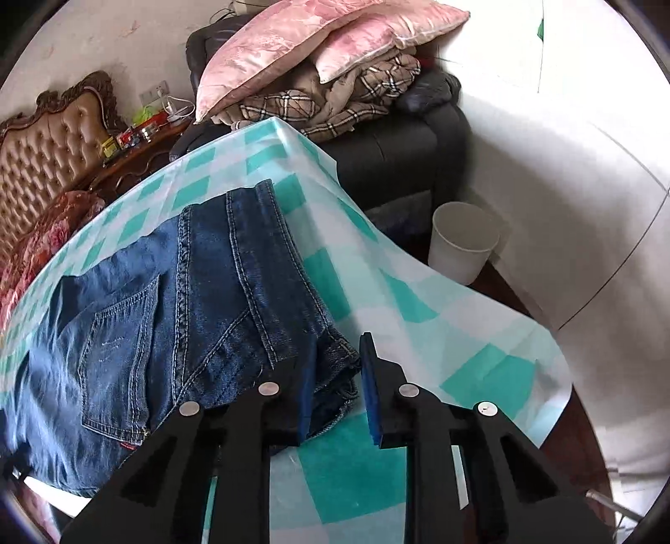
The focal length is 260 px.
**Please compare the checked cloth near [377, 267] and the spot at pixel [200, 84] and say which is nearer to the camera. Answer in a sentence.**
The checked cloth near [377, 267] is closer to the camera.

**Where along the depth axis is the blue jeans near [176, 301], counting from the camera in inches? Answer in a sentence.**
That's 5.9 inches.

**Straight-line distance, the spot at pixel [526, 273] to the blue jeans near [176, 301] in inches? Tell me briefly.**
Somewhere around 36.1 inches.

**From the camera, how far is the spot at pixel [548, 277] in inches? Answer in a sentence.**
It's about 23.5 inches away.

**Along the viewing direction, how far away is the spot at pixel [268, 129] in inches? Tell me briefly.**
14.5 inches.

